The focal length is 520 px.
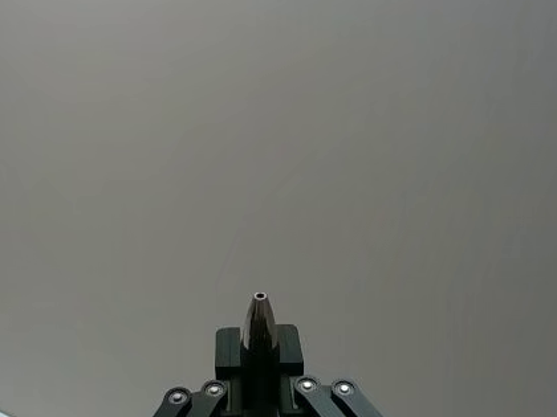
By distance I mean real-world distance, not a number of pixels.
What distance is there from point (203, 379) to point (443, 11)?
342 mm

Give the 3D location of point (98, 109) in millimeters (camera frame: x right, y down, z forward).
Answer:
(-163, -90, 459)

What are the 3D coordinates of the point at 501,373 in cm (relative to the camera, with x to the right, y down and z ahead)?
(14.3, 10.6, 34.7)

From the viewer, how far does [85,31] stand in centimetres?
45.2

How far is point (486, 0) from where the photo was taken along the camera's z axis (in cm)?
32.0

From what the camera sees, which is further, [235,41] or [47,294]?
[47,294]

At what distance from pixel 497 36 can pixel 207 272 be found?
0.898 feet

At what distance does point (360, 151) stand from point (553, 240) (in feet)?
0.427

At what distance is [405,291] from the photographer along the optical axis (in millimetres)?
366

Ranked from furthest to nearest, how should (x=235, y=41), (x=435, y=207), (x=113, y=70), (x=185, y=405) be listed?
(x=113, y=70) → (x=235, y=41) → (x=435, y=207) → (x=185, y=405)

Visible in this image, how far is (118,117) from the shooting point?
45.2cm

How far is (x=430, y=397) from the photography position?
0.369 meters

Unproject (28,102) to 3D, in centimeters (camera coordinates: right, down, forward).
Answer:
(-24.6, -10.4, 49.3)

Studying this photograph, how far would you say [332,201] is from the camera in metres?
0.380

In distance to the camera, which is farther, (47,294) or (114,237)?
(47,294)

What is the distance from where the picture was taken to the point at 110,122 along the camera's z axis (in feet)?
1.497

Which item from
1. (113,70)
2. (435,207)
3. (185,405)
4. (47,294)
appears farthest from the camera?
(47,294)

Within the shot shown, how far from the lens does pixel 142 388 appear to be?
48.4 cm

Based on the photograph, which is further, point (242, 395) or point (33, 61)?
point (33, 61)

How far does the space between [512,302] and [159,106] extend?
301mm

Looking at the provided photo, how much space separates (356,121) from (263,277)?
141 millimetres

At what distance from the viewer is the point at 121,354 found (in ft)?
1.607

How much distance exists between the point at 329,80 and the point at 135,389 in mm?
334
